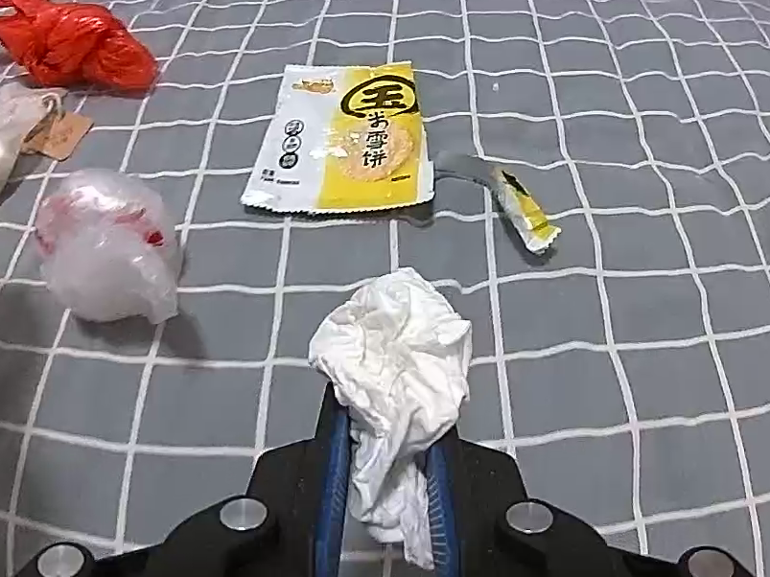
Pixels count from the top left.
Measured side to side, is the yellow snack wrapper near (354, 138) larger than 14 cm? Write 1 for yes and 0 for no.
0
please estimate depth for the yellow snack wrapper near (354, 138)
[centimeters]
Roughly 28.9 cm.
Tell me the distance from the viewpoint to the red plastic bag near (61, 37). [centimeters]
The red plastic bag near (61, 37) sits about 30.7 cm away.
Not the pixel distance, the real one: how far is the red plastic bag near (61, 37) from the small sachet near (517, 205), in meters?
Around 0.288 m, point to point.
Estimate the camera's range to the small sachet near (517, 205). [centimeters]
I'd say 25.3 cm.
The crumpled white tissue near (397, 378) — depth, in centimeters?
Approximately 10.1 cm.
